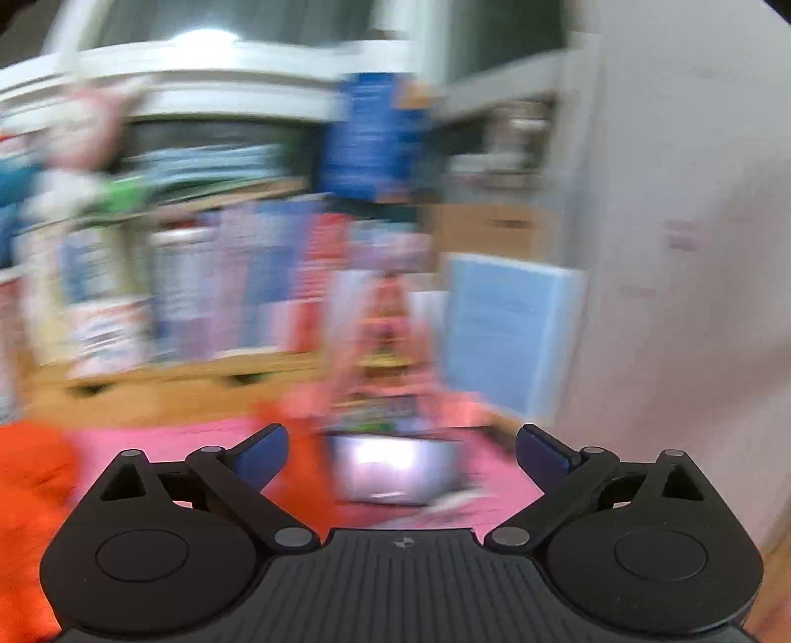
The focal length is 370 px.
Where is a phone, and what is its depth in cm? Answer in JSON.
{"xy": [380, 470], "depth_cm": 35.9}
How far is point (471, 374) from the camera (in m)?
0.469
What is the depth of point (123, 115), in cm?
39.2
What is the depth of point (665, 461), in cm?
7.5
